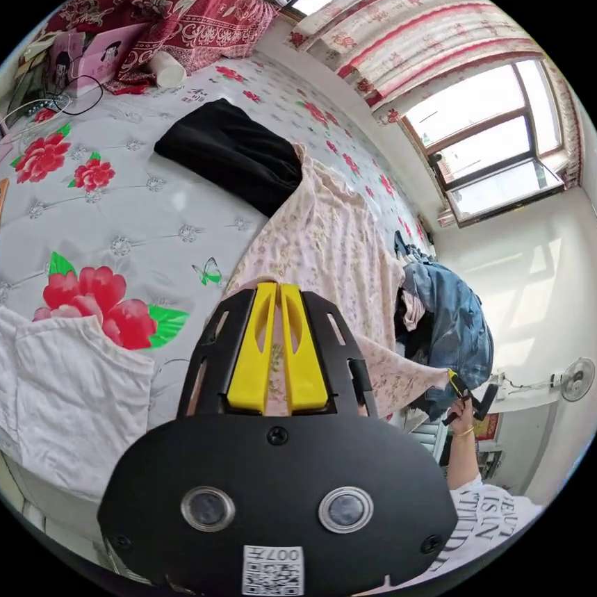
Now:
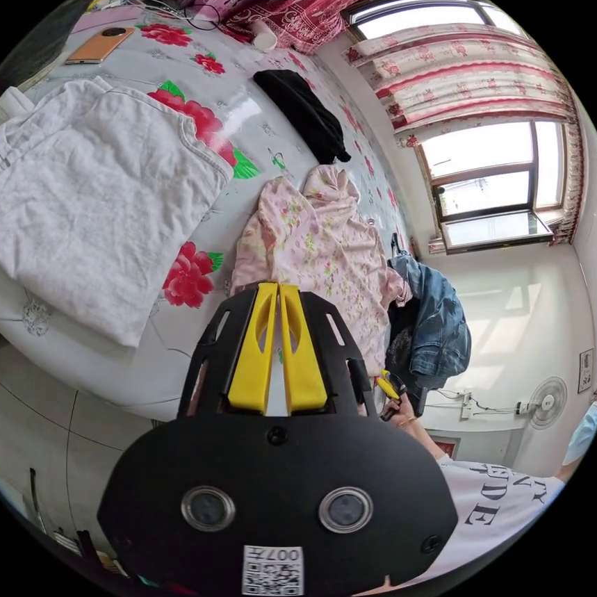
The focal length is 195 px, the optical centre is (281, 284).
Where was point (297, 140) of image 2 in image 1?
[236, 212]
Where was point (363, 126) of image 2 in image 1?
[335, 113]
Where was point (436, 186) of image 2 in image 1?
[432, 154]
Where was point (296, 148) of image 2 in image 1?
[235, 227]
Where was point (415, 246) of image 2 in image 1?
[425, 222]
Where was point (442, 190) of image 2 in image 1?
[439, 157]
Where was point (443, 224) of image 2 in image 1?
[449, 193]
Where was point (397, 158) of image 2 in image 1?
[382, 138]
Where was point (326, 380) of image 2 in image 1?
on the gripper
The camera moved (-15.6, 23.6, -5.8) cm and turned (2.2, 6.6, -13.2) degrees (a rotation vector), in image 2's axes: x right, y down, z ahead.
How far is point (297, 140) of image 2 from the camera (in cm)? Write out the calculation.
Match in image 1: (236, 212)
Lens distortion: too large to triangulate
Estimated depth ≈ 46.4 cm
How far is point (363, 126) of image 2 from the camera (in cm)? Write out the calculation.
Match in image 1: (335, 113)
Lens distortion: too large to triangulate
Estimated depth ≈ 127.9 cm
